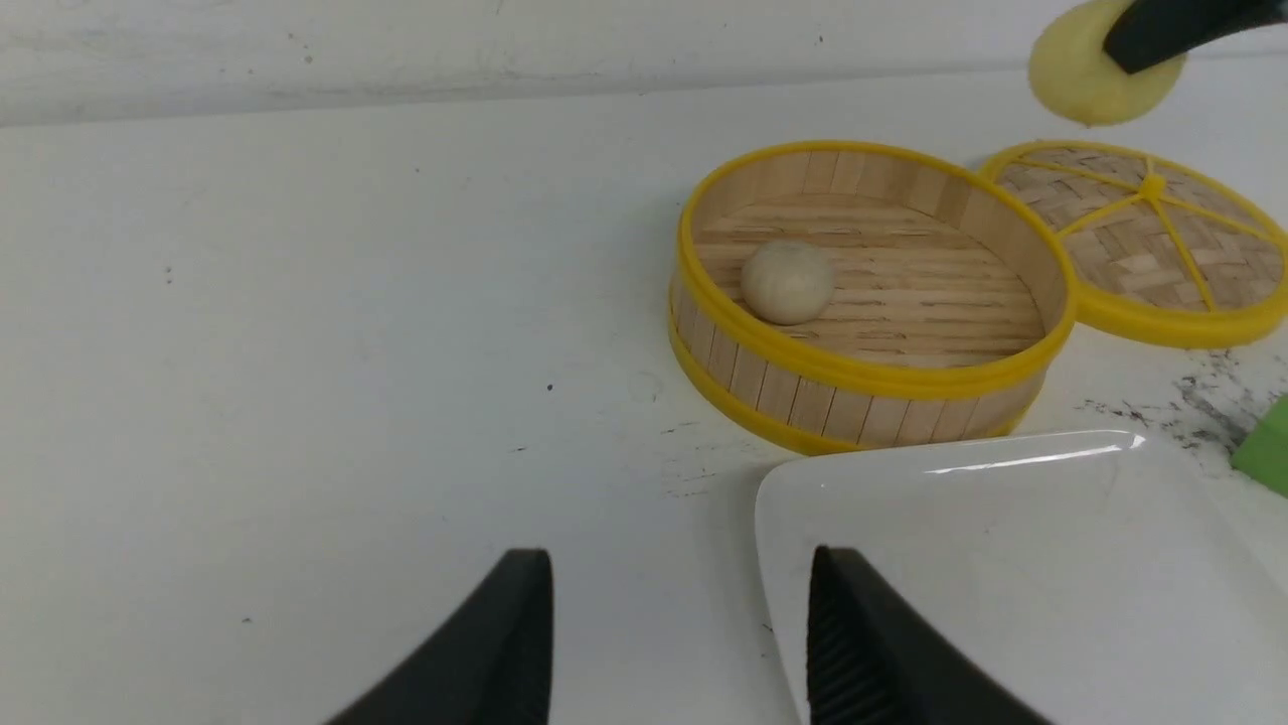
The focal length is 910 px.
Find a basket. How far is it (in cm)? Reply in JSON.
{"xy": [838, 376], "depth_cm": 44.7}
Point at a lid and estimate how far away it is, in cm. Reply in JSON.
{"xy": [1178, 250], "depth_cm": 59.9}
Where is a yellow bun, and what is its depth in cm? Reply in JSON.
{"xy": [1084, 89], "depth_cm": 41.6}
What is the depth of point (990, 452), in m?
0.472
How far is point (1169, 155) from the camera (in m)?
0.749
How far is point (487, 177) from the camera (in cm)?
64.8
